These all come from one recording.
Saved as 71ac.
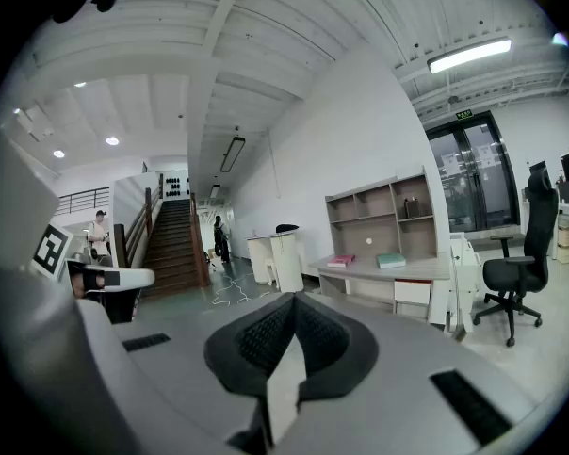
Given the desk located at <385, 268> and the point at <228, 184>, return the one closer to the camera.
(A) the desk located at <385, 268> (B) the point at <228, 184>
A

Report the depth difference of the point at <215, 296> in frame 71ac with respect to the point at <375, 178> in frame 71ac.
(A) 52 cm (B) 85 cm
B

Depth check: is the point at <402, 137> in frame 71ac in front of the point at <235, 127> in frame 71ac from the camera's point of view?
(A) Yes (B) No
A

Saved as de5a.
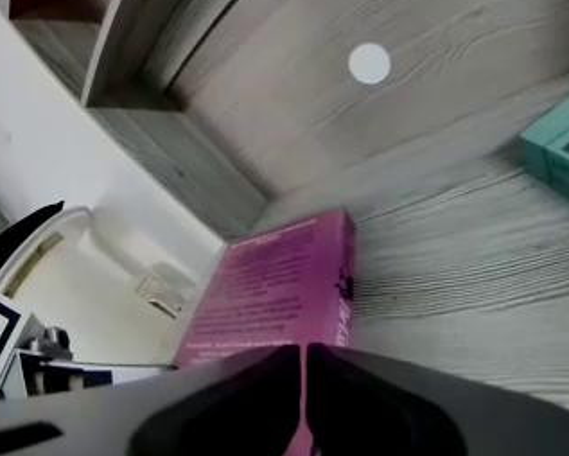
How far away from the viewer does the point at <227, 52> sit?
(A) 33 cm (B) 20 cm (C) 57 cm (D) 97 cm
A

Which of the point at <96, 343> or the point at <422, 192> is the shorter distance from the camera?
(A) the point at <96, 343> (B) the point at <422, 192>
B

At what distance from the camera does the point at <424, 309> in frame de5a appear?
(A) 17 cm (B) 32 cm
A

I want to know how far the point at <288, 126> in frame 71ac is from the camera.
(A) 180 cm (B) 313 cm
A

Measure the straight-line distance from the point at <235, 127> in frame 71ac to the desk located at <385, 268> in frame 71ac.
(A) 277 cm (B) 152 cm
A

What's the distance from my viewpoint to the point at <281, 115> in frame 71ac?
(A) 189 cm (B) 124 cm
A

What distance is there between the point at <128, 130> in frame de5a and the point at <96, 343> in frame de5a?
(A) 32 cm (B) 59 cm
B

